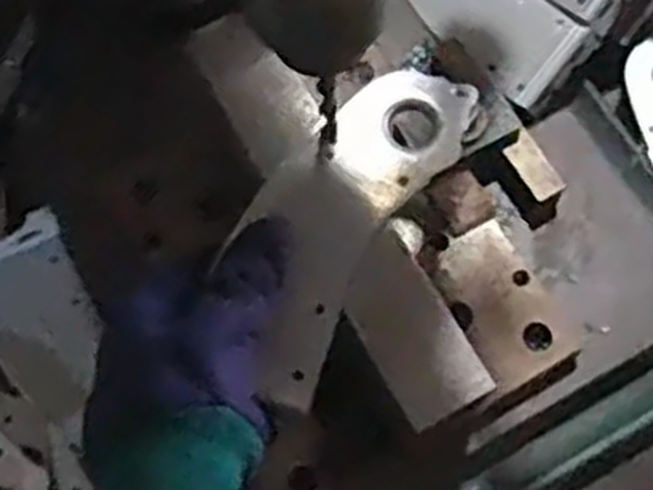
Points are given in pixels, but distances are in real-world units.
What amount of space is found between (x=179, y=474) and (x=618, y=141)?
0.36 metres

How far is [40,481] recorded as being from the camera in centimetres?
50.5

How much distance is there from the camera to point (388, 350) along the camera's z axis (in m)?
0.45

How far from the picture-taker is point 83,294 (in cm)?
57.7

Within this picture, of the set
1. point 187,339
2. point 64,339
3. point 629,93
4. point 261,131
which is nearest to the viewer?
point 187,339

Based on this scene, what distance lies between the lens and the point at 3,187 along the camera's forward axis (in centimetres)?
62.6

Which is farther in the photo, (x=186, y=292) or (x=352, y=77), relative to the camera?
(x=352, y=77)

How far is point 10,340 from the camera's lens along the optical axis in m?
0.55

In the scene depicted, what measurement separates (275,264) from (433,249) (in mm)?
140

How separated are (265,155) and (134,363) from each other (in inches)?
5.07

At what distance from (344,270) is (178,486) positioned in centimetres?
11.6

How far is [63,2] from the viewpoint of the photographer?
0.65 metres

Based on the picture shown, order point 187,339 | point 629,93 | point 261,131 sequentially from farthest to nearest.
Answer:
point 629,93 → point 261,131 → point 187,339

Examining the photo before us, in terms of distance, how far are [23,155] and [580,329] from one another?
13.61 inches

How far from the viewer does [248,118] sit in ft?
1.59

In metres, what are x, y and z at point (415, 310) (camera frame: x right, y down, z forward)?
(0.039, 0.028, 0.450)

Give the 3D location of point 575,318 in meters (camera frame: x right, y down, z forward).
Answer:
(0.136, 0.039, 0.568)

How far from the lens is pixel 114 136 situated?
24.52 inches

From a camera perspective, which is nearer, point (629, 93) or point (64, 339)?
point (64, 339)

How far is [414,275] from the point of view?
17.88 inches

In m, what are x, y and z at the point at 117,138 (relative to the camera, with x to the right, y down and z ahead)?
(-0.129, -0.066, 0.623)

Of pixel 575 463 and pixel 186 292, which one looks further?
pixel 575 463

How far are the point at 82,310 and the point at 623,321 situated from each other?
0.980 feet
